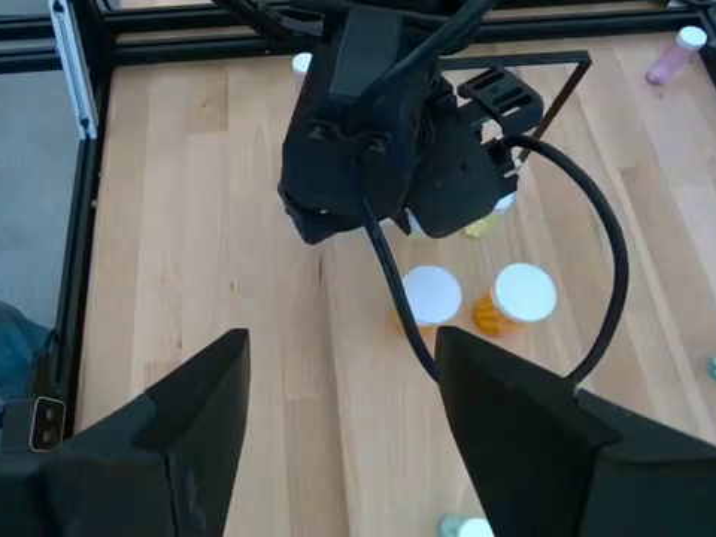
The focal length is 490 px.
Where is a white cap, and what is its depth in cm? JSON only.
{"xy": [525, 290], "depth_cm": 35.5}
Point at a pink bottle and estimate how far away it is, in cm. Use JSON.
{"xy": [691, 38], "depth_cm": 50.7}
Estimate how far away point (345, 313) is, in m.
0.422
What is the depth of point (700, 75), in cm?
56.2
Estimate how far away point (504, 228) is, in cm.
44.8
